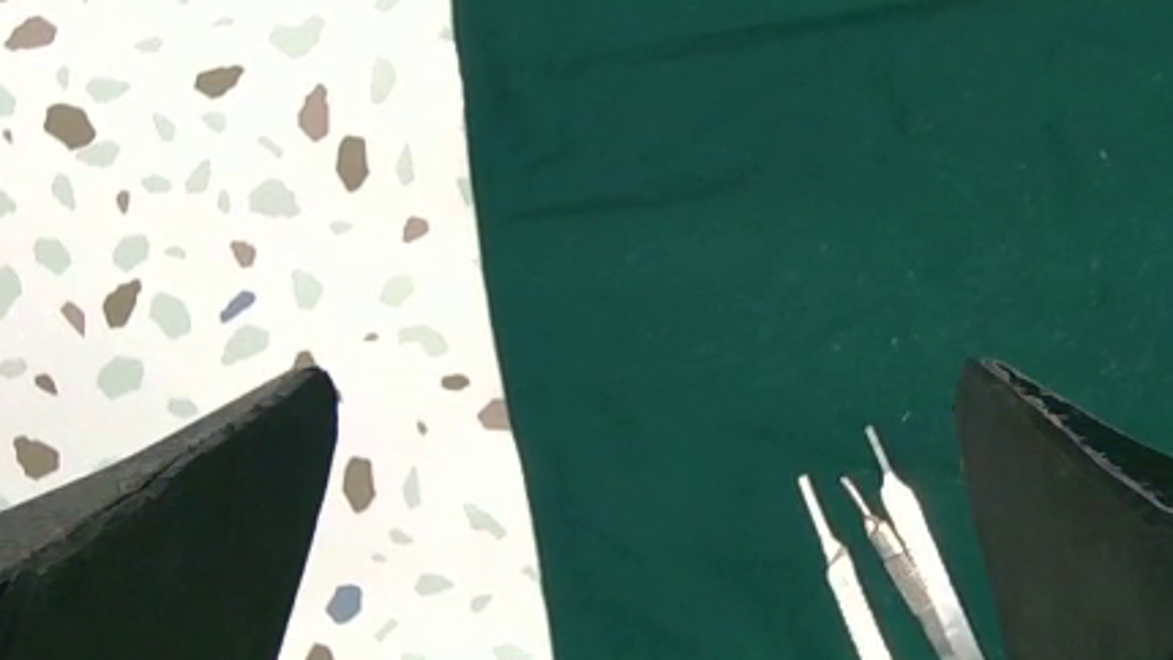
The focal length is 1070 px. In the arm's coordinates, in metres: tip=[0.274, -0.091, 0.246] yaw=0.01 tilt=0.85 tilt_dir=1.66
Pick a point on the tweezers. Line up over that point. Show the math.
Tweezers: at (901, 541)
Where the gripper would land: (736, 275)
Gap right in the image ≈ 0.058 m
Gap up in the image ≈ -0.094 m
Image right, in the arm's axes = (cos(yaw), sin(yaw)) = (cos(0.01), sin(0.01)) = (1.000, 0.010)
Image up, in the arm's axes = (-sin(yaw), cos(yaw)) = (-0.010, 1.000)
Move = gap right × image right + gap up × image up = 0.058 × (1.000, 0.010) + (-0.094) × (-0.010, 1.000) = (0.059, -0.093) m
New position = tip + move = (0.274, -0.091) + (0.059, -0.093) = (0.333, -0.184) m
Length of the move = √(0.059² + (-0.093)²) = 0.110 m
Already lined up (within 0.02 m)? 0.110 ≥ 0.02, so no
